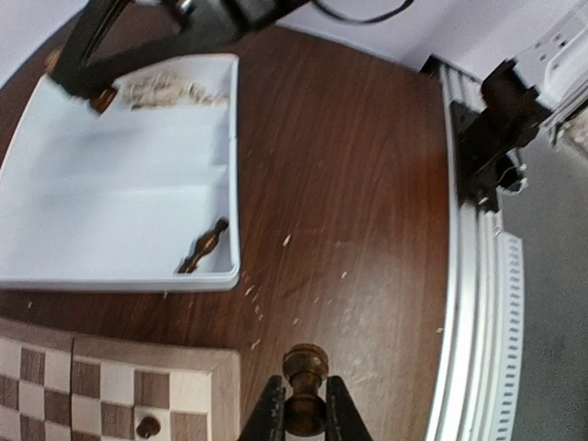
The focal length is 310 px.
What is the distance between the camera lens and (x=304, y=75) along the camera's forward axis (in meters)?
0.395

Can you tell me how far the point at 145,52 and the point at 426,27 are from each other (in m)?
0.528

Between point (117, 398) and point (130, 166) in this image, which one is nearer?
point (117, 398)

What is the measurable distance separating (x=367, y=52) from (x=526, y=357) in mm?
509

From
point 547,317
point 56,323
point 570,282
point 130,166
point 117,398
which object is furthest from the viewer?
point 570,282

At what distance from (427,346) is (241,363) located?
183 mm

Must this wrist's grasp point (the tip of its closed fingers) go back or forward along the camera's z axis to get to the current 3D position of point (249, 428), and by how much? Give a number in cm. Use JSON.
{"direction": "back", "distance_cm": 3.0}

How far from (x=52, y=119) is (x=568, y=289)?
2.497ft

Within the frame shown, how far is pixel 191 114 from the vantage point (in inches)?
12.27

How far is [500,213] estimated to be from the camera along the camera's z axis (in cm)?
36.7

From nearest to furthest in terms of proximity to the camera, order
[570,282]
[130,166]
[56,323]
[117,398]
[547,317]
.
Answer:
[117,398]
[56,323]
[130,166]
[547,317]
[570,282]

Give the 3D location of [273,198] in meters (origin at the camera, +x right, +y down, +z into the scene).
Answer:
(-0.029, -0.031, 0.311)

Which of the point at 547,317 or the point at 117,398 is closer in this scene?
the point at 117,398

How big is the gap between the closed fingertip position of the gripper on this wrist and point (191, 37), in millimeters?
135

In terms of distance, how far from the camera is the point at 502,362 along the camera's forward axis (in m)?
0.284

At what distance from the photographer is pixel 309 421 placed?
3.16 inches

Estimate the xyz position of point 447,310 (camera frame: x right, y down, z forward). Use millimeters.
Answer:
(156, 87, 300)

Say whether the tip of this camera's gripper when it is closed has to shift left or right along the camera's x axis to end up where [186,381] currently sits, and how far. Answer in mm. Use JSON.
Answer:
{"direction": "left", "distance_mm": 90}

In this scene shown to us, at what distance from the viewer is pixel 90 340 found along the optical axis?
201 millimetres

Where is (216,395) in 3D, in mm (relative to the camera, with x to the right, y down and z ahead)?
(-66, 128, 209)

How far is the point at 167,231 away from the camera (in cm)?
27.2

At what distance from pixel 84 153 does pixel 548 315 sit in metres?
0.618

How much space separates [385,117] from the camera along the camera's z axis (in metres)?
0.393

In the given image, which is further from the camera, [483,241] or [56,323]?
[483,241]

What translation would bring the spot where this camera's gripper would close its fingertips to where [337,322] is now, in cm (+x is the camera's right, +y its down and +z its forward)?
(3.1, 3.2, 18.2)

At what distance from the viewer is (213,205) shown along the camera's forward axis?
11.44 inches

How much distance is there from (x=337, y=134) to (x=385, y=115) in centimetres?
8.9
